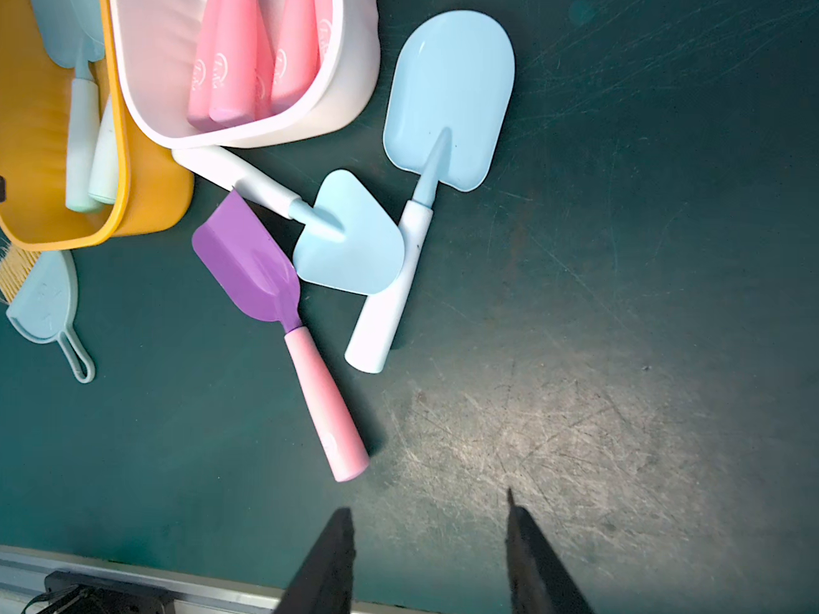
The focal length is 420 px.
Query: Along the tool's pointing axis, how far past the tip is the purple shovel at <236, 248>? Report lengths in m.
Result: 0.226 meters
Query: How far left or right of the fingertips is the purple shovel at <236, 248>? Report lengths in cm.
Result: left by 13.6 centimeters
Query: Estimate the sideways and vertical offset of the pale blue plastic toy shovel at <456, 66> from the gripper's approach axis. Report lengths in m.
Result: right by 0.018 meters, up by 0.094 meters
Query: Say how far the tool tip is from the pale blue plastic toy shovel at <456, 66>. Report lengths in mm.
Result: 227 millimeters
